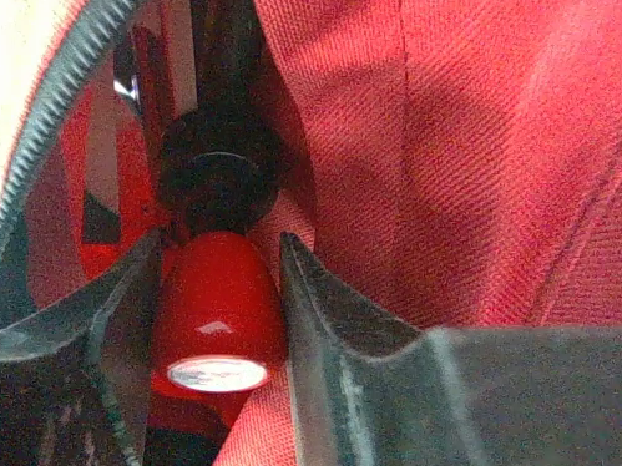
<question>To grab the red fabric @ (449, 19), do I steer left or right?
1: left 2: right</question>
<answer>2</answer>
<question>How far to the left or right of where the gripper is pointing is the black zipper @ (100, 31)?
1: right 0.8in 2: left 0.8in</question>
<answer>2</answer>
